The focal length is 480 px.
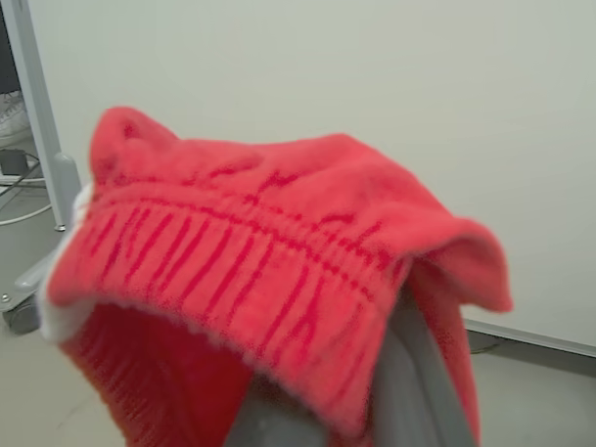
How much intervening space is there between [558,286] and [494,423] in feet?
0.706

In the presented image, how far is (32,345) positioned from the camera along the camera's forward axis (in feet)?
2.650

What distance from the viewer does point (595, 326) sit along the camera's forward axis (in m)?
0.650

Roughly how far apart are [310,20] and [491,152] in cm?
28.1

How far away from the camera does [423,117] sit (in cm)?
59.2

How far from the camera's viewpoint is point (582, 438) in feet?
2.061

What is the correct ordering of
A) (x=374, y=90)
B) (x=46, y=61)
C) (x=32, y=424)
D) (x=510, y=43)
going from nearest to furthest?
(x=510, y=43)
(x=374, y=90)
(x=32, y=424)
(x=46, y=61)

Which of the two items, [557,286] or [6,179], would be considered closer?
[557,286]

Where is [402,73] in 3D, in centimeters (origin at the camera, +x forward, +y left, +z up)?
(57.4, -12.9, 18.6)

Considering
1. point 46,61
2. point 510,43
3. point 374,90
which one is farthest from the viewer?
point 46,61

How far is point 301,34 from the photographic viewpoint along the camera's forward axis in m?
0.598

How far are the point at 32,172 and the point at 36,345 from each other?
628mm

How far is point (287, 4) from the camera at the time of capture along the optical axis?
1.922 feet

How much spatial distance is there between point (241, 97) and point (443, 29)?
290mm

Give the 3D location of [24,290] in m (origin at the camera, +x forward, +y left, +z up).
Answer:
(0.820, 0.436, -0.106)

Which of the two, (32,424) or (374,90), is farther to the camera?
(32,424)

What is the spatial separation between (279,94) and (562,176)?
384 millimetres

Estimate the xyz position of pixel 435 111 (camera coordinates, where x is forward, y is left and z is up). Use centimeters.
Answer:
(58.2, -17.2, 14.2)

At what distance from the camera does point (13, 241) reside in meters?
1.064

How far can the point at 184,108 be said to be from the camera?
71.7 centimetres

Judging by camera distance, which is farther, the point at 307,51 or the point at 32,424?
the point at 32,424

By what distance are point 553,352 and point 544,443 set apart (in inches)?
7.34

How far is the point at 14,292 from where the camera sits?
819 mm
